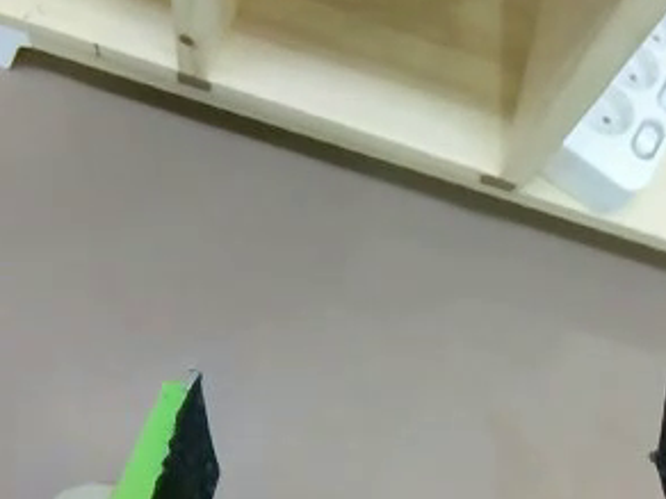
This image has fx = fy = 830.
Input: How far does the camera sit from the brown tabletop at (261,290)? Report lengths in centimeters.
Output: 49.7 cm.
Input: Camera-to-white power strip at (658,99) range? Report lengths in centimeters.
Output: 47.5 cm.
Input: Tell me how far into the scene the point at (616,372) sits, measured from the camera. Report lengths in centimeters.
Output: 50.4 cm.
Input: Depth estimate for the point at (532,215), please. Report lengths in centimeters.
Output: 53.4 cm.
